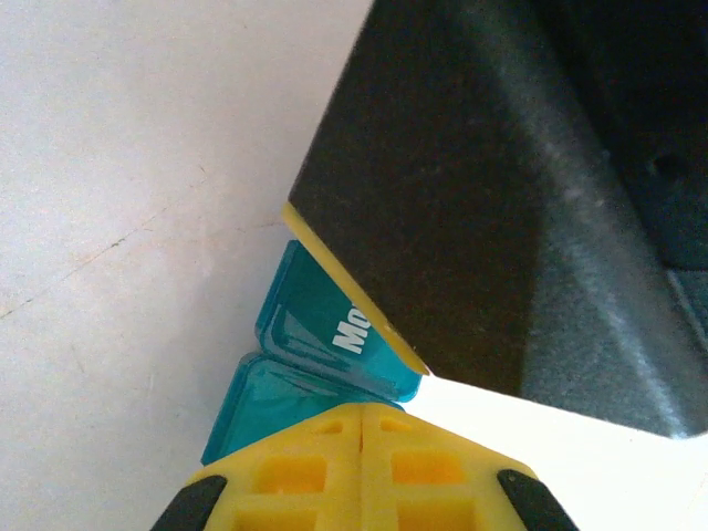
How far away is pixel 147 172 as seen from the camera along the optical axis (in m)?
0.108

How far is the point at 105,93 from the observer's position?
0.107 meters

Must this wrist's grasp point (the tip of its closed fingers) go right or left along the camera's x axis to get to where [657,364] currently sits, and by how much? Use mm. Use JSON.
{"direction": "right", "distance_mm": 30}

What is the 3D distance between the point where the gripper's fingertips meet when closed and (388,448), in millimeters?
24

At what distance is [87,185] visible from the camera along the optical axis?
0.104m

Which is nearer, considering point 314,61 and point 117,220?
point 117,220

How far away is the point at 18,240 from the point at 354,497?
9.4 cm

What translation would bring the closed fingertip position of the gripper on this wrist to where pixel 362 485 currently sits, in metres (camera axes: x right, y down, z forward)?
(-0.001, -0.004, -0.033)

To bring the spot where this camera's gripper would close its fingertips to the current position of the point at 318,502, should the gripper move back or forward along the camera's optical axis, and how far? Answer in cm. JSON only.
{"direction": "back", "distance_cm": 3.6}

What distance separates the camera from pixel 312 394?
0.093 meters

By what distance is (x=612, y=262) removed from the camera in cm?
4.1

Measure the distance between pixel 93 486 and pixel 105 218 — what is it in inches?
2.43

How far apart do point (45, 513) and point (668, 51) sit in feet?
0.432

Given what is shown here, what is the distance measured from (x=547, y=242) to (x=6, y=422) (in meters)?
0.114

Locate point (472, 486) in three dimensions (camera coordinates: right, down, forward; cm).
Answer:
(1.6, 3.1, 6.0)

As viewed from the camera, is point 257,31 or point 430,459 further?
point 257,31

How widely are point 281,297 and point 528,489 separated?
0.057 m

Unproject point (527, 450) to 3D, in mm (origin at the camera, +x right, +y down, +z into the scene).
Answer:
(53, 57, 133)

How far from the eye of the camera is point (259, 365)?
0.296 ft

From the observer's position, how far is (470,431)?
0.128 metres

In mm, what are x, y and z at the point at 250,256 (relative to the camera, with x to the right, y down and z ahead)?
(-27, -2, 114)

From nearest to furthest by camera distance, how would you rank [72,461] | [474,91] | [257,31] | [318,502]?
[474,91], [318,502], [72,461], [257,31]

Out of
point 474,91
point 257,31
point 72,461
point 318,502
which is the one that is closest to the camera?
point 474,91

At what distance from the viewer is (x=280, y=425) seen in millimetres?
91

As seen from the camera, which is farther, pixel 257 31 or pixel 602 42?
pixel 257 31

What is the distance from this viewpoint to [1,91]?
10.0 cm

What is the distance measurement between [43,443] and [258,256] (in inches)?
2.50
